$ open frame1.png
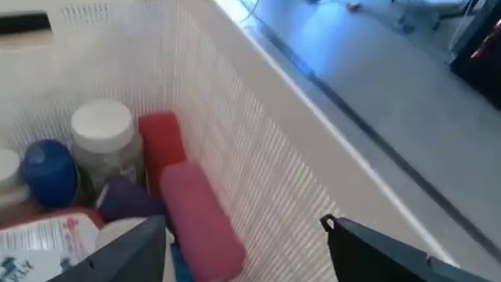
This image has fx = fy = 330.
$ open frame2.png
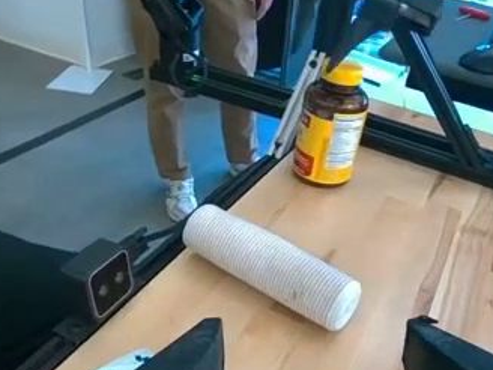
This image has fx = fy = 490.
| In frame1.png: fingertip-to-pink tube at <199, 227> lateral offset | left 28 mm |
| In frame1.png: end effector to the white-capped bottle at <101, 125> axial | 185 mm |
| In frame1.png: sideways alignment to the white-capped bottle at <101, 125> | left 115 mm |
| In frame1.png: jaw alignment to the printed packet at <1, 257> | left 143 mm / down 62 mm |
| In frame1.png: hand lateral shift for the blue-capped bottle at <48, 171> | left 155 mm |
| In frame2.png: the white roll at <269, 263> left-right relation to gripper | left |
